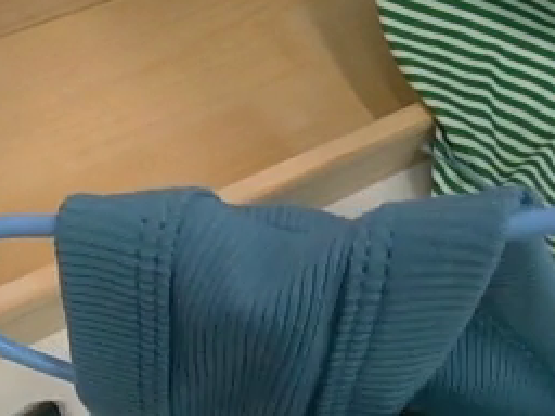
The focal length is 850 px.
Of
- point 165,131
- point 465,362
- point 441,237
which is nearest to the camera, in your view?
point 441,237

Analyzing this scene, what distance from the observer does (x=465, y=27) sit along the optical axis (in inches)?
22.36

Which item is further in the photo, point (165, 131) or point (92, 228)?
point (165, 131)

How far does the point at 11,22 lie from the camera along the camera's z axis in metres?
0.60

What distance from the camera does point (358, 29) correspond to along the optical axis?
0.66m

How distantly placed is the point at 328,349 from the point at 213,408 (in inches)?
1.01

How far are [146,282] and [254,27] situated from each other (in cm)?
52.5

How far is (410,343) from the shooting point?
0.14m

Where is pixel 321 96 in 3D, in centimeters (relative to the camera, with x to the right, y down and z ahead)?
(3.1, -7.7, 61.8)

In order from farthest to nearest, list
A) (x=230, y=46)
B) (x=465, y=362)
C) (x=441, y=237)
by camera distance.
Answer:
(x=230, y=46) > (x=465, y=362) > (x=441, y=237)

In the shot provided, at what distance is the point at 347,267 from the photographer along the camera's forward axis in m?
0.14

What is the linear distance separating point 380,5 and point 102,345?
45.5cm

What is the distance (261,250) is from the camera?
14.4cm

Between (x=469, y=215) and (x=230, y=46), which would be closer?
(x=469, y=215)

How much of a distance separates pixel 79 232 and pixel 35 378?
355mm

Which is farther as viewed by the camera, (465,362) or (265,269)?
(465,362)

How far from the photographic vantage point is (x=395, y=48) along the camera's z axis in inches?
22.17

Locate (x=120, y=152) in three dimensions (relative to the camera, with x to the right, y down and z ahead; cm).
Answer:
(-10.4, -3.5, 56.2)

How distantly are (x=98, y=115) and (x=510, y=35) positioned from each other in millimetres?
275

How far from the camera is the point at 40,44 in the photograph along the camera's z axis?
60.2 centimetres

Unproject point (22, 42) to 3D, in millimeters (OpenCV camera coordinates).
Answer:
(-178, -114, 601)

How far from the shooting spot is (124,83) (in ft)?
1.95

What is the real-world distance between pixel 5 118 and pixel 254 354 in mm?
465
